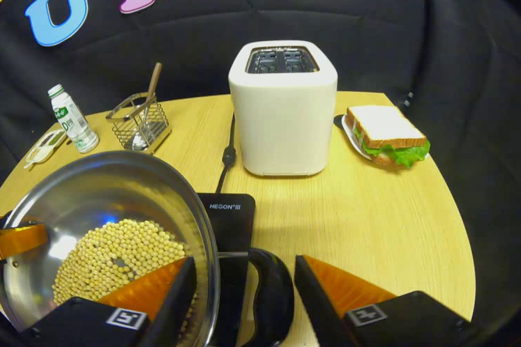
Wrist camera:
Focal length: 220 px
camera to the cooktop distance pls
In inches, please.

8.6

What depth does the camera see the sandwich at in inches?

10.6

Can the hand, opened 3 in, get around the white toaster?

no

Camera distance of the white toaster in inches?

8.8

Which one is more distant from the lens: the pot or the beans?

pot

